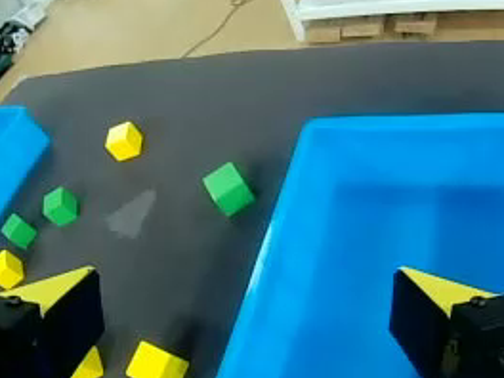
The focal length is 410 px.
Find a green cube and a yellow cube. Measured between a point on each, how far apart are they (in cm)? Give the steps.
Green cube: pixel (224, 184), depth ≈ 34.4 cm
Yellow cube: pixel (153, 367), depth ≈ 24.7 cm
Gap in the image plane ≈ 13.2 cm
Depth gap = 34.4 − 24.7 = 9.7 cm
Distance = √(gap in the image plane² + depth gap²) = √(13.2² + 9.7²) = 16.4 cm
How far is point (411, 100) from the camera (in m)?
0.364
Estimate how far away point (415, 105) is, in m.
0.358
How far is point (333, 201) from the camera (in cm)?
31.4
